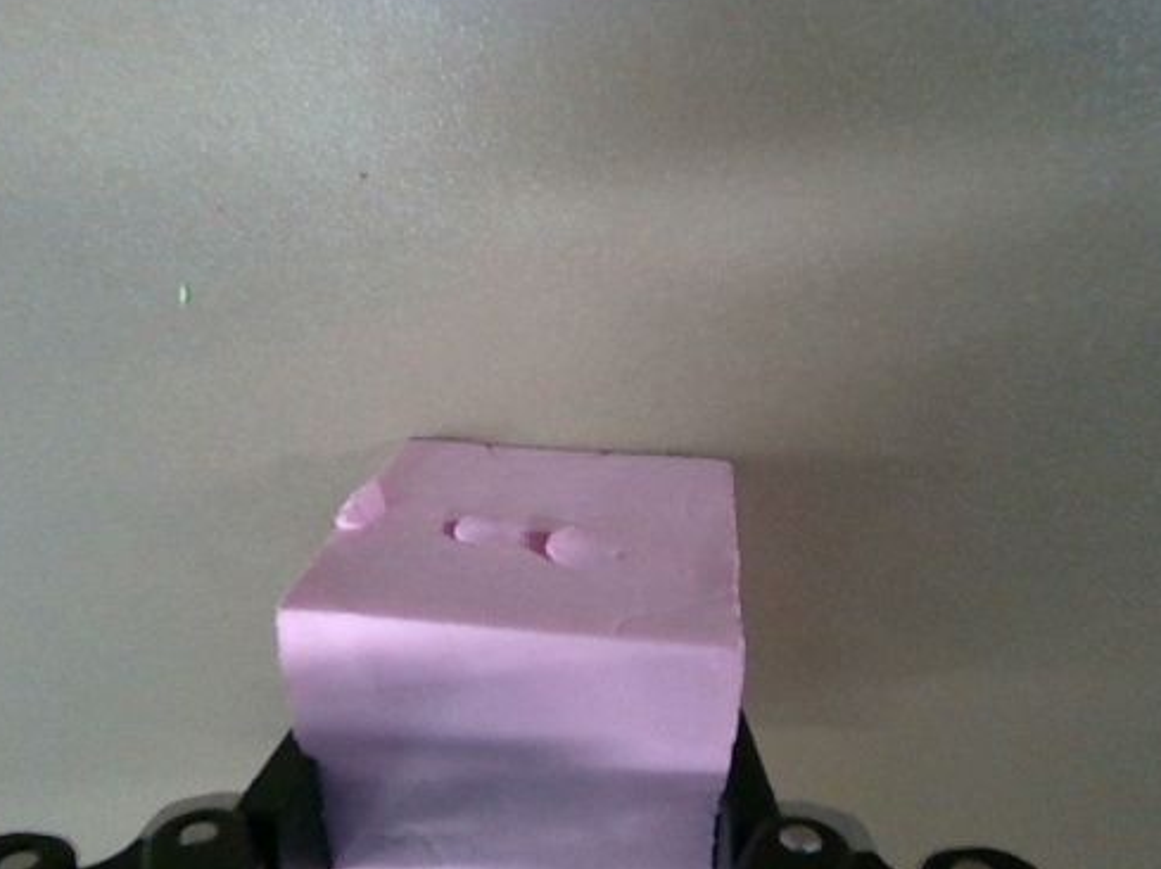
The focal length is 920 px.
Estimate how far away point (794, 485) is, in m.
0.171
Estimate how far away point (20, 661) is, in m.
0.210
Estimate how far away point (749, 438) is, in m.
0.169
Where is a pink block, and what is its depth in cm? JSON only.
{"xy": [514, 632], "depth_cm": 12.2}
